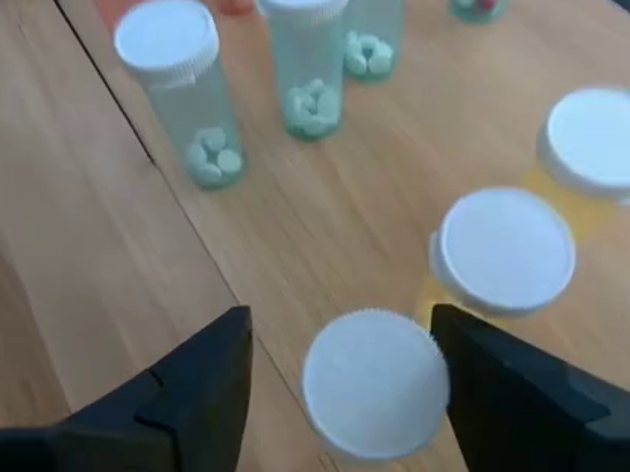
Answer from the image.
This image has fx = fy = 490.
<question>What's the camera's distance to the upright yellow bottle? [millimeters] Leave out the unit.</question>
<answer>83</answer>
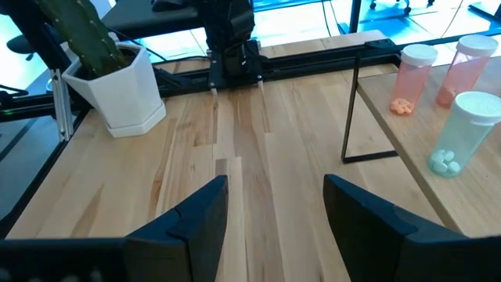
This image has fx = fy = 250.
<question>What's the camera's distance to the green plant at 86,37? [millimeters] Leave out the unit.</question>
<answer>390</answer>
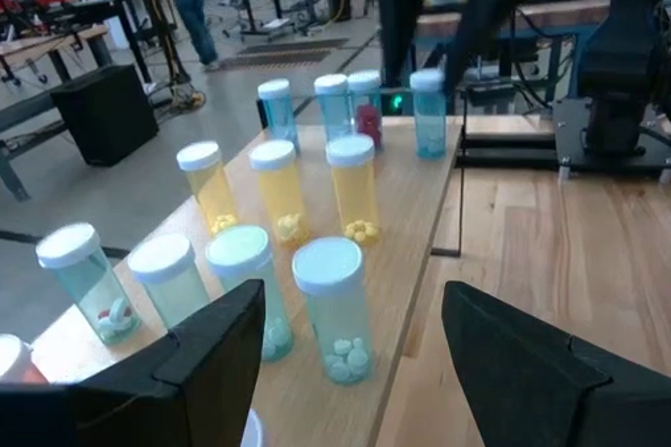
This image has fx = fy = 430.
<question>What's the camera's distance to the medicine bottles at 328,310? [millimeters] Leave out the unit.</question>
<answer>156</answer>
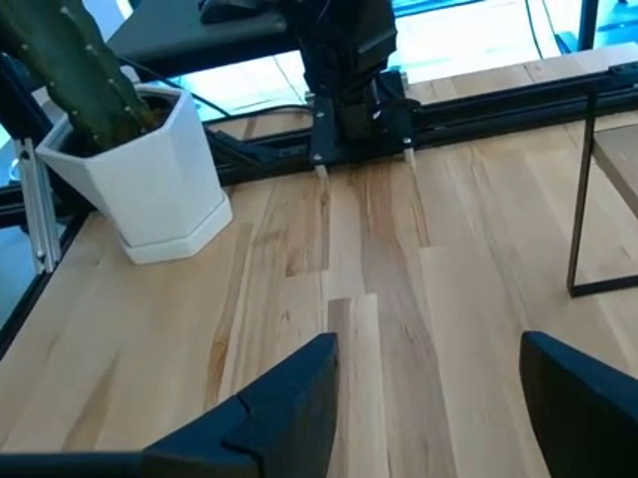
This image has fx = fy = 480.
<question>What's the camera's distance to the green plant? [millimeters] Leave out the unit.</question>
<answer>396</answer>
